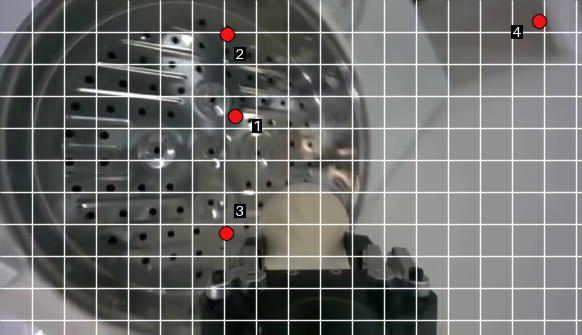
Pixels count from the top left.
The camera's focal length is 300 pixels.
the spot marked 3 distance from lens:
12.5 inches
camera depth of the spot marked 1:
12.4 inches
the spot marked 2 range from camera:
12.0 inches
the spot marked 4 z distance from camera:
24.6 inches
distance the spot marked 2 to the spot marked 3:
8.1 inches
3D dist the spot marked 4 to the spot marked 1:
27.8 inches
